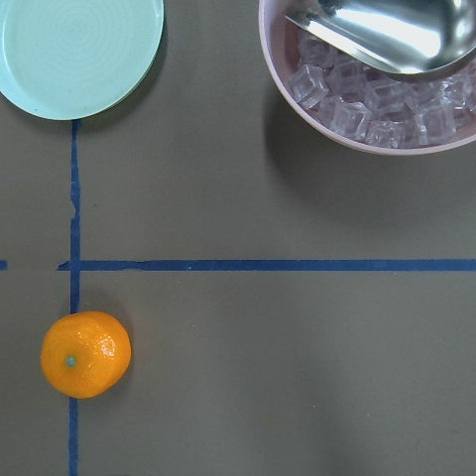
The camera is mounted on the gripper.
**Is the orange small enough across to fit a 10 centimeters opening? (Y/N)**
Y

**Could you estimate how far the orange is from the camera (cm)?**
37.9

